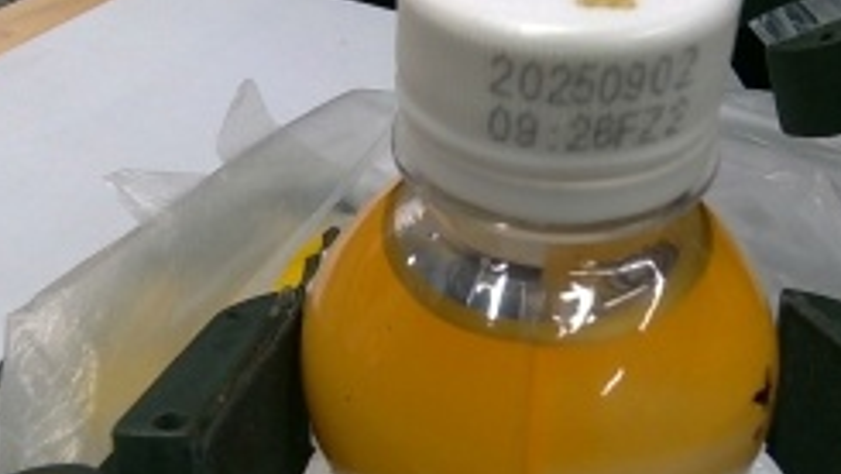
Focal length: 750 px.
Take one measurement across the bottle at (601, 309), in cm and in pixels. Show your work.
Real size ≈ 5.2 cm
Edges: (307, 309), (767, 309)
Size in pixels = 767 - 307 = 460 px
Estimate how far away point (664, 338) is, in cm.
7.1
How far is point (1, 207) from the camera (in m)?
0.297
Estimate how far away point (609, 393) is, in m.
0.069
